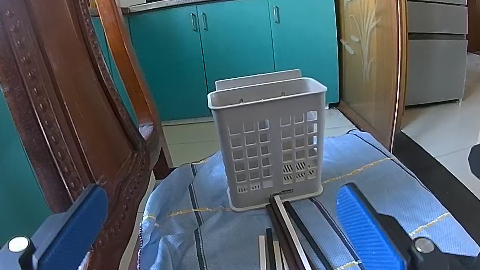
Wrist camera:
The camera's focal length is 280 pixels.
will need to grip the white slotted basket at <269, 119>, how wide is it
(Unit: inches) 5.2 inches.
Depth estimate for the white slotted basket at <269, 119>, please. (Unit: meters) 0.328 meters.
